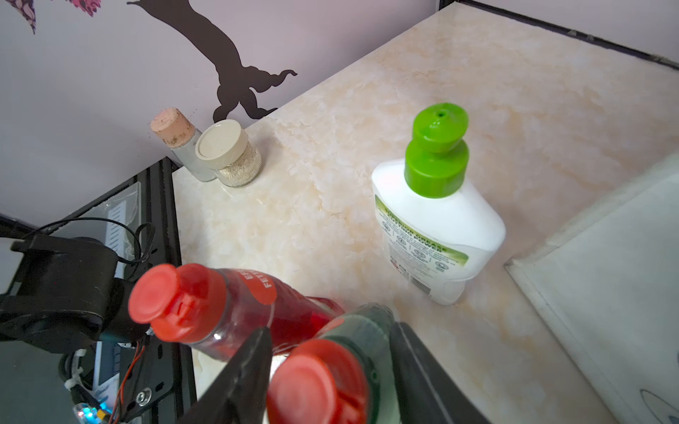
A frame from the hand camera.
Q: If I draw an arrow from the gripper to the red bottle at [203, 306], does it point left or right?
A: left
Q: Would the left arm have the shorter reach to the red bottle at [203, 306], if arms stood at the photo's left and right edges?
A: yes
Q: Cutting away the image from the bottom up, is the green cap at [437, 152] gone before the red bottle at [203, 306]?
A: no
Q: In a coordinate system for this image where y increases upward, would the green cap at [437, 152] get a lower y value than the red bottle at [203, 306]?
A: no
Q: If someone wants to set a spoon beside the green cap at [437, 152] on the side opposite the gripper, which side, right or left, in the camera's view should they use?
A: right
